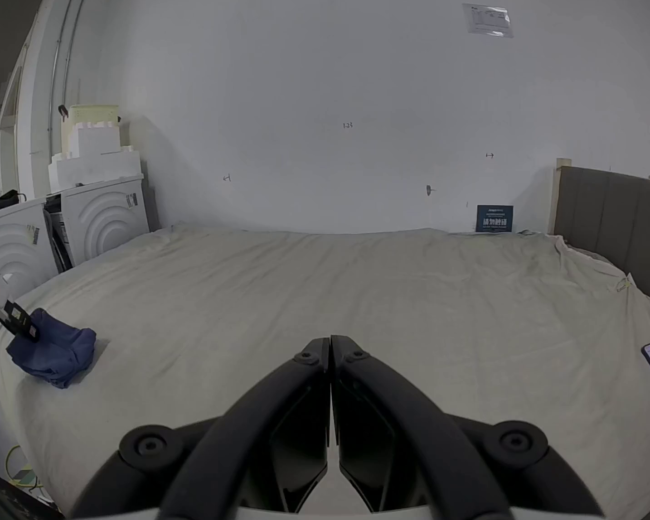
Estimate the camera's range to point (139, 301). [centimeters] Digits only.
58
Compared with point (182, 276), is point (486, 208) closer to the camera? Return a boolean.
false
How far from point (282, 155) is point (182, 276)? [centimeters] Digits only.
70
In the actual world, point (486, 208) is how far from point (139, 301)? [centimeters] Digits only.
129
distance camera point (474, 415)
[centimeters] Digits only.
27
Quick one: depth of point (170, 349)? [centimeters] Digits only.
42
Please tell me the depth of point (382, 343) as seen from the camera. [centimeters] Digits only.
44
